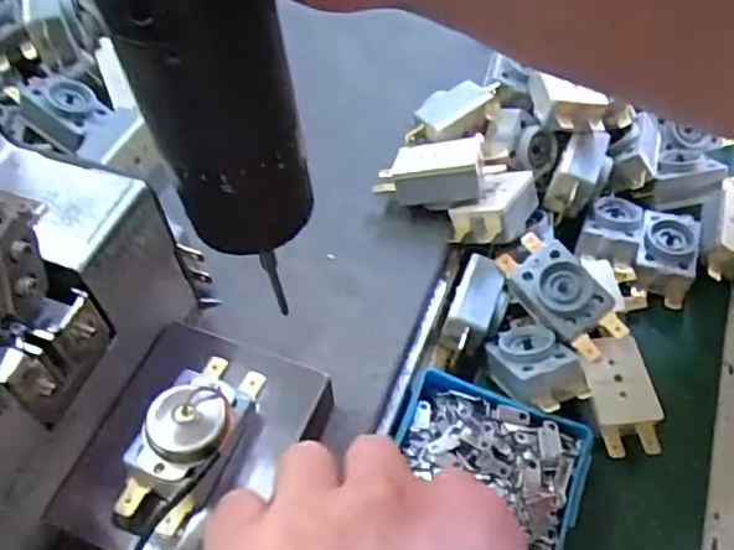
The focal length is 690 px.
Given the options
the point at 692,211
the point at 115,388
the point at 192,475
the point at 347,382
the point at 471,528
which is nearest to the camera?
the point at 471,528

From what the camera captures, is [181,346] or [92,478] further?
[181,346]

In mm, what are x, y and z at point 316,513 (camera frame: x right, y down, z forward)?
(-12, 59, 169)

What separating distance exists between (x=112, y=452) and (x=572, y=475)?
6.49 inches

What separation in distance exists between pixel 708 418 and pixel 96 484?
24.5 centimetres

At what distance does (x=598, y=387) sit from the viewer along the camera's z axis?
0.28 m

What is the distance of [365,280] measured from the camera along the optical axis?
30.2cm

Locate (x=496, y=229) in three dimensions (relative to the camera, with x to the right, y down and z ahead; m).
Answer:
(0.056, -0.020, 0.299)

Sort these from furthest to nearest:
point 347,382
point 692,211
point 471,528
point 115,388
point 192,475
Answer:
1. point 692,211
2. point 347,382
3. point 115,388
4. point 192,475
5. point 471,528

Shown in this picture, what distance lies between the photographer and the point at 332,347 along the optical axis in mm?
281

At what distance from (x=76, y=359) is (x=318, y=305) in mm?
106

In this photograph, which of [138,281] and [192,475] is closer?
[192,475]

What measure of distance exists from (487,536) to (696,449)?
0.537ft

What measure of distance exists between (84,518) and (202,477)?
1.62 inches

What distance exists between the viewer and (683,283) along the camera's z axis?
315 mm

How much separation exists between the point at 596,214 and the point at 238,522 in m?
0.23

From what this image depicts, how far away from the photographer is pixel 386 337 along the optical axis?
0.930ft

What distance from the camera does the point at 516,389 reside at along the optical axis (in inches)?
11.11

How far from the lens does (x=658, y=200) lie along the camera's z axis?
343 mm

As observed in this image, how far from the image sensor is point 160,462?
8.47 inches

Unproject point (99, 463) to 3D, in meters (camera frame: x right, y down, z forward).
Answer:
(-0.090, 0.063, 0.232)

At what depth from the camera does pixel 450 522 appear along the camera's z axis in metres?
0.17

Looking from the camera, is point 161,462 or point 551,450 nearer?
point 161,462
